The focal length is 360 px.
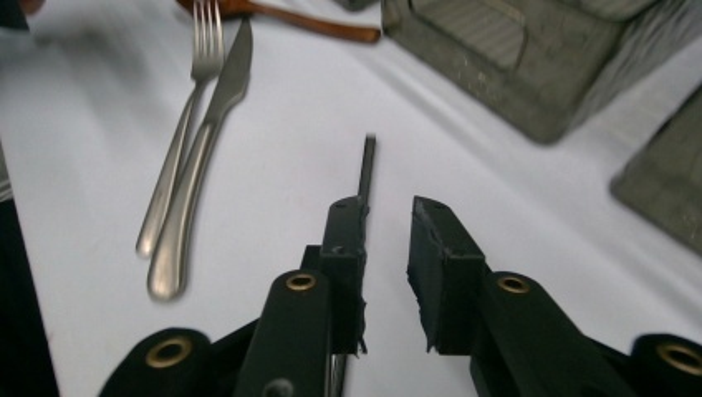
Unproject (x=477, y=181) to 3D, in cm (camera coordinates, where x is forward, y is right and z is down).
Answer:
(19.1, 6.7, -0.9)

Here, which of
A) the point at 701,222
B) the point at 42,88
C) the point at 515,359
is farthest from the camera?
the point at 42,88

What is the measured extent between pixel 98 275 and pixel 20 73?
0.704 feet

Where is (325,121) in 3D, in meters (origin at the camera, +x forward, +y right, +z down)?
(0.227, -0.016, -0.048)

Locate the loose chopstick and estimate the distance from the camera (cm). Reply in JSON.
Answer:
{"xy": [368, 169], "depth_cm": 20.1}

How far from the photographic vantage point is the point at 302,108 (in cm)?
23.4

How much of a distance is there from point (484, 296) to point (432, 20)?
194 millimetres

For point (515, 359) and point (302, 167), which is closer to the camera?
point (515, 359)

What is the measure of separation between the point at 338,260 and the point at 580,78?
0.15 metres

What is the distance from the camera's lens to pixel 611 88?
19.0 cm

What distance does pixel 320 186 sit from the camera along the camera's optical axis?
0.20m

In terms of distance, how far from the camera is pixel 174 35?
29.3cm

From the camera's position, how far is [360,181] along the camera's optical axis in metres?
0.20

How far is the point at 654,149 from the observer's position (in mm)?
153

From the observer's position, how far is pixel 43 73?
0.28 meters

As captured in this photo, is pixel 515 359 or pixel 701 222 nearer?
pixel 515 359

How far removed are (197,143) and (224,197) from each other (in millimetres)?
44

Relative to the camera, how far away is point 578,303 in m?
0.15
